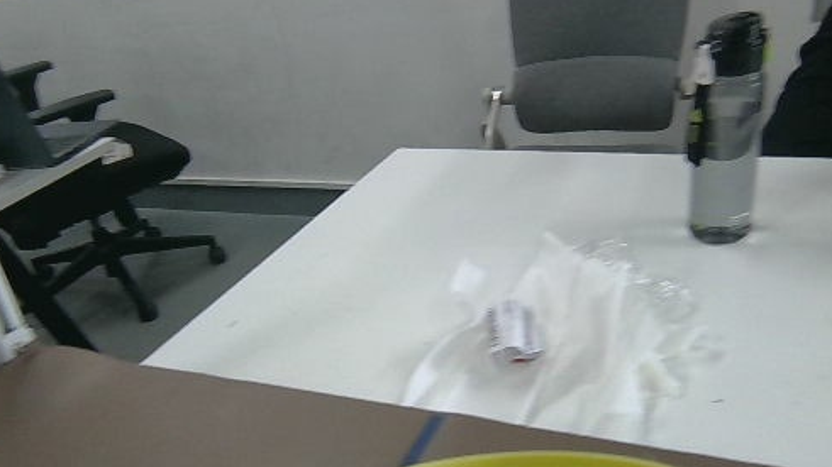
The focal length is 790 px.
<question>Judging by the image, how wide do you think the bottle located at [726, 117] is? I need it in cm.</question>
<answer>6.8 cm.</answer>
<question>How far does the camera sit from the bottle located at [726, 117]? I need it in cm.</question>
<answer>80.3 cm.</answer>
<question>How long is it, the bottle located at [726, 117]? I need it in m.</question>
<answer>0.239 m.</answer>
